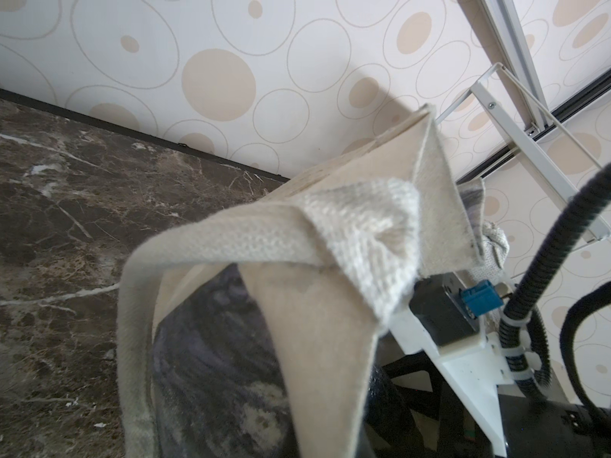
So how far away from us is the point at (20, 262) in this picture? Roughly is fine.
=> Depth: 24 centimetres.
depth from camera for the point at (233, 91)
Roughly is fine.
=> 41 centimetres, roughly.
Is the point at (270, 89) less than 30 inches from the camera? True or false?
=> True
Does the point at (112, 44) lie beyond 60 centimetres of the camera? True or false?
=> False
